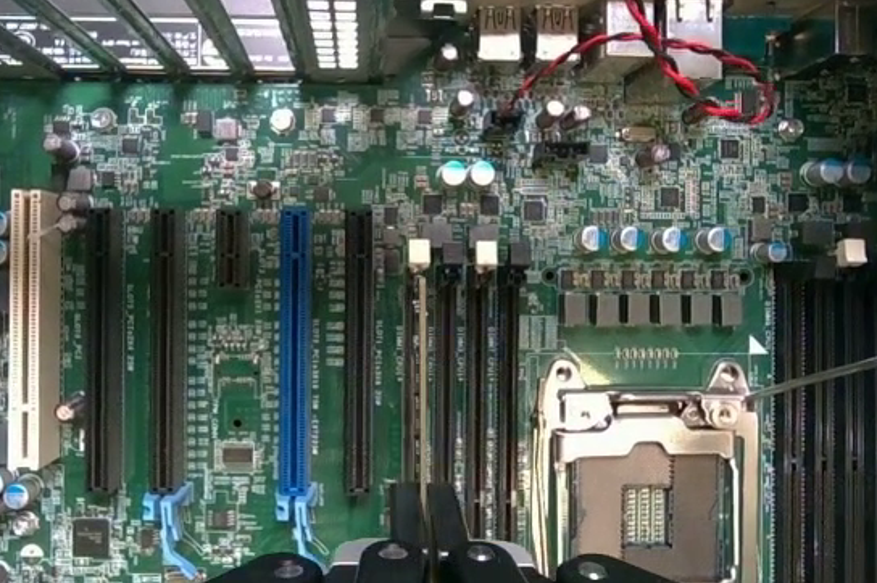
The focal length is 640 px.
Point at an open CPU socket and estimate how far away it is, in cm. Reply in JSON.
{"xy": [652, 492], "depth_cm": 21.1}
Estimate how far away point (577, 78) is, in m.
0.210
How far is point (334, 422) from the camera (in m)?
0.211
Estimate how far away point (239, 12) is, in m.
0.213
